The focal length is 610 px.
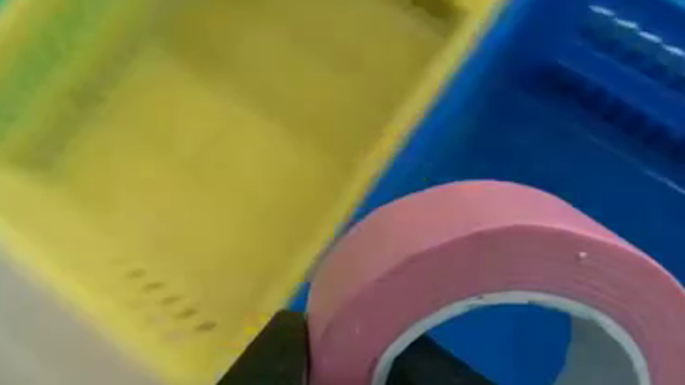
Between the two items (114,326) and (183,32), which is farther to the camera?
(183,32)

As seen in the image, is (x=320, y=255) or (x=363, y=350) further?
(x=320, y=255)

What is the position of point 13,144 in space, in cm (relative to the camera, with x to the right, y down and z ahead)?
(-10.5, -1.5, 18.5)

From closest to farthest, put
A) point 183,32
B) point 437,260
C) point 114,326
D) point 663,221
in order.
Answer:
point 437,260 < point 114,326 < point 663,221 < point 183,32

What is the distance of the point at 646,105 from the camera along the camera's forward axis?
187 mm

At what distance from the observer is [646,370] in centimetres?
8.6

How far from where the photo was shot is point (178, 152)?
0.683ft

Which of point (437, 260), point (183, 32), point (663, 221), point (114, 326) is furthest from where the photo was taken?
point (183, 32)

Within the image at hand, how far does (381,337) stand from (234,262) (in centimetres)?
12.3

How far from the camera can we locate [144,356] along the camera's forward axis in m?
0.137

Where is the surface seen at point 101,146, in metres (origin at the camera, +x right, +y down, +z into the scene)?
(-0.086, -0.016, 0.209)

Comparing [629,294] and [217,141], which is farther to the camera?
[217,141]

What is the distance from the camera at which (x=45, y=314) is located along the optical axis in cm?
19.6

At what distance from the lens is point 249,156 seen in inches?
8.17

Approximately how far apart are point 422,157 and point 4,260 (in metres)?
0.151

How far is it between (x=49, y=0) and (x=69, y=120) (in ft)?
0.143

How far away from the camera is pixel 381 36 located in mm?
217

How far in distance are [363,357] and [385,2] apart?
16.3 cm

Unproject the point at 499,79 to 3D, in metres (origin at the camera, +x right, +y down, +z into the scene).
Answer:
(0.049, -0.035, 0.198)

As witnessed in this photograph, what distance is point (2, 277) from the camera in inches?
7.85

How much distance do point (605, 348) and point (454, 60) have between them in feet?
0.276

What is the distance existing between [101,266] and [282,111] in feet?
0.269

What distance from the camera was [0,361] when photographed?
192 mm
